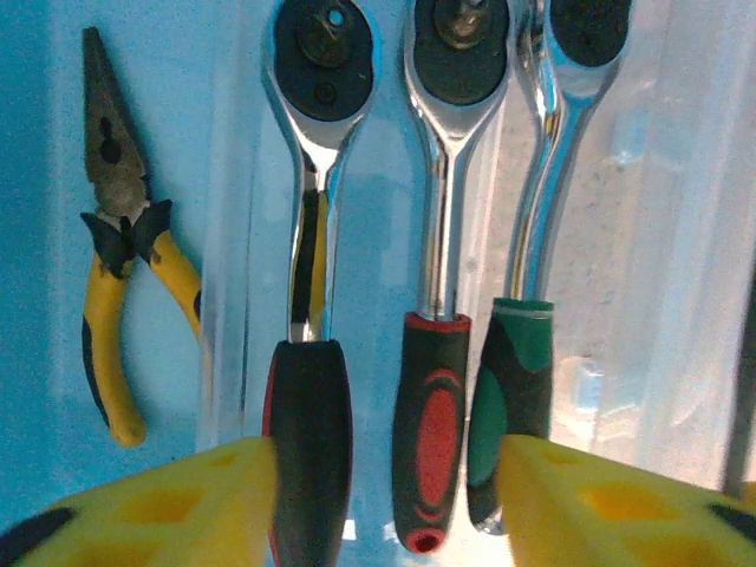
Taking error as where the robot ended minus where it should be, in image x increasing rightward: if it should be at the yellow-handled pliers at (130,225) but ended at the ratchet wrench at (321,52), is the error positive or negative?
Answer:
Positive
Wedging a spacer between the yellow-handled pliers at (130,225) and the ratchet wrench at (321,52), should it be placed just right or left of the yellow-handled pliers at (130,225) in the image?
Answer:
Right
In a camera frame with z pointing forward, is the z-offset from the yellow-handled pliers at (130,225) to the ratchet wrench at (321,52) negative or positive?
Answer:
Negative
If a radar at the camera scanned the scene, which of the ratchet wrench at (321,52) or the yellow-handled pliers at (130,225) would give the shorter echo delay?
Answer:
The ratchet wrench
